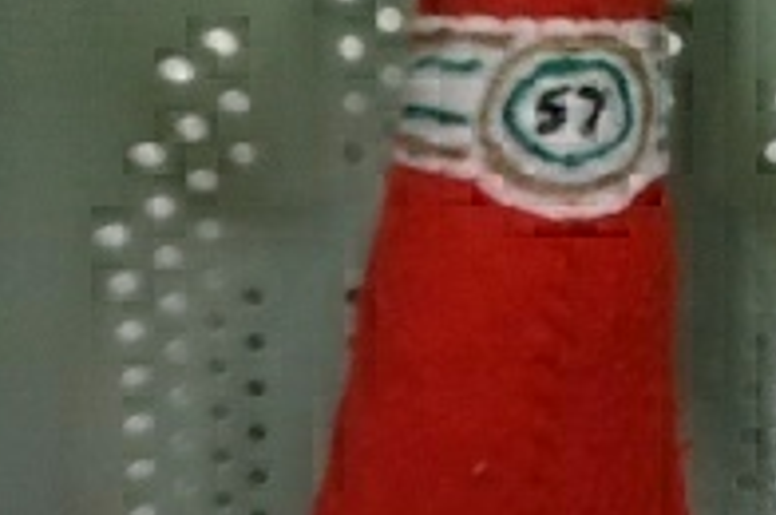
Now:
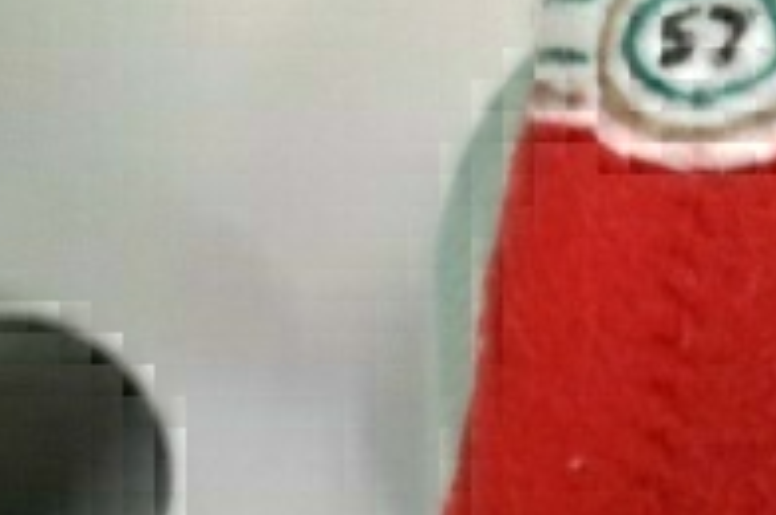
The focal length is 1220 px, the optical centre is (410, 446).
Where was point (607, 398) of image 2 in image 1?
moved
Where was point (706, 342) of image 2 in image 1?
moved
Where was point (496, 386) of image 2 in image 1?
moved
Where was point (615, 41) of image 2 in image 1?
moved
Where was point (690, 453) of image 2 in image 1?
moved
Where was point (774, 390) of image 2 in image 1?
moved
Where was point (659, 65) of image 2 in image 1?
moved
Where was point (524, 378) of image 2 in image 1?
moved
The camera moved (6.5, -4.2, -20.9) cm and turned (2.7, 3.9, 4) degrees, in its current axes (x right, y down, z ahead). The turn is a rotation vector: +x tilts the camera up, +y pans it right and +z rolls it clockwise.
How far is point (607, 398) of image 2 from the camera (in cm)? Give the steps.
Match in image 1: it moved, so can't triangulate
Depth by eye ≈ 13.6 cm
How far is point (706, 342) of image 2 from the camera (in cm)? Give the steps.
Match in image 1: it moved, so can't triangulate
Depth by eye ≈ 13.5 cm
